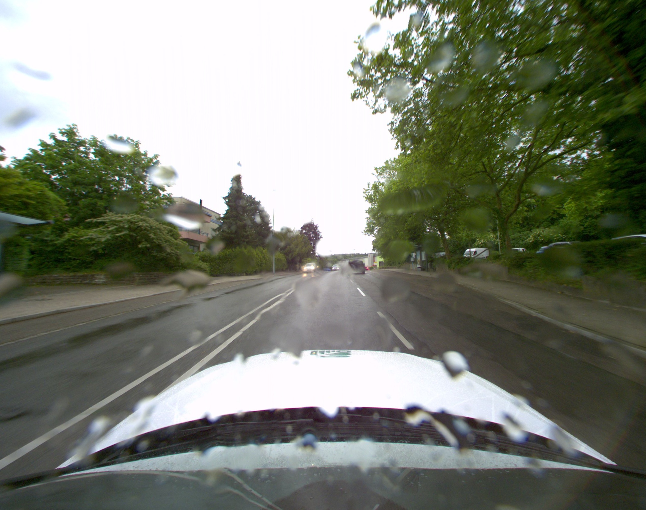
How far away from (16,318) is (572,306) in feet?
46.8

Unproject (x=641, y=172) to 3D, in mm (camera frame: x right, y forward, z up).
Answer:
(7754, 5902, 1986)

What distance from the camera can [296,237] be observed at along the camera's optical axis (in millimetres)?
45829

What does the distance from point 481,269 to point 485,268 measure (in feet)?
1.88

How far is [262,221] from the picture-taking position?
41666 mm

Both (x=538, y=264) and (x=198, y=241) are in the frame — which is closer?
(x=538, y=264)

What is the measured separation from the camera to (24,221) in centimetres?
903

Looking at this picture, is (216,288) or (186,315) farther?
(216,288)

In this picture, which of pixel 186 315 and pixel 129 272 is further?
pixel 129 272

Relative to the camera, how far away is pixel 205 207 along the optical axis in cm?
3797

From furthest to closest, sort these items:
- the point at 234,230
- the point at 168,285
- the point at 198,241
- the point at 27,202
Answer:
the point at 198,241 → the point at 234,230 → the point at 168,285 → the point at 27,202

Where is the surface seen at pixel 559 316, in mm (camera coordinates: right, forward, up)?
(5512, 5669, -1407)

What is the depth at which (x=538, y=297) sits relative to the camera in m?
7.78

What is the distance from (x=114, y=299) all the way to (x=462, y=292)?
1359 centimetres

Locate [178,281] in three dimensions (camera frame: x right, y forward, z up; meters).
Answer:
(-9.56, 16.59, -1.76)

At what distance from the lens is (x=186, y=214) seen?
29.6 metres

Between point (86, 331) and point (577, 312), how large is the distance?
11.4 m

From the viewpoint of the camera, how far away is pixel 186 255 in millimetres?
18719

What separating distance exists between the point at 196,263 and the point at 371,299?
14.7 m

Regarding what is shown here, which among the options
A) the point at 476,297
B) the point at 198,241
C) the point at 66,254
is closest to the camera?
the point at 476,297

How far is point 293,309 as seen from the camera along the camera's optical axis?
7393 mm

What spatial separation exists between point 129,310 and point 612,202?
45.5ft

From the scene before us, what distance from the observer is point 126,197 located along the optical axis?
57.5 feet
